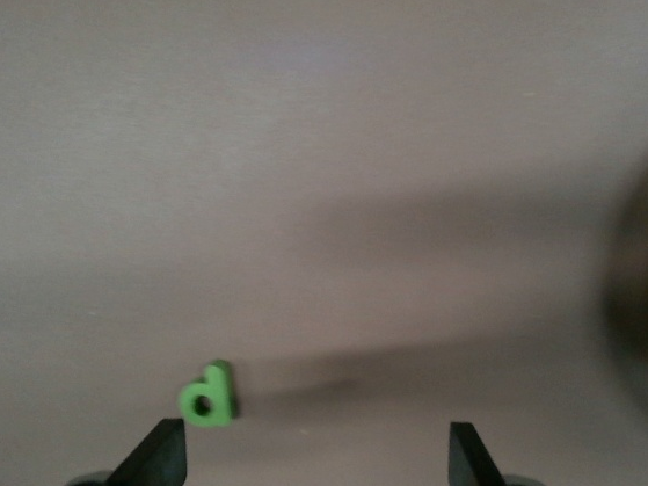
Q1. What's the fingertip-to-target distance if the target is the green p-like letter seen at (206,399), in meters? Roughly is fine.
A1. My estimate: 0.09 m.

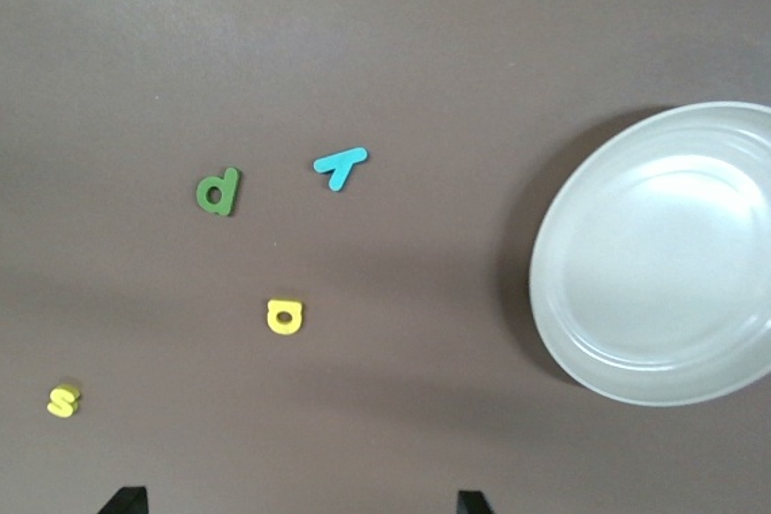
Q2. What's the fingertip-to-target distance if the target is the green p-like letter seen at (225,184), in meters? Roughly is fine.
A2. My estimate: 0.24 m.

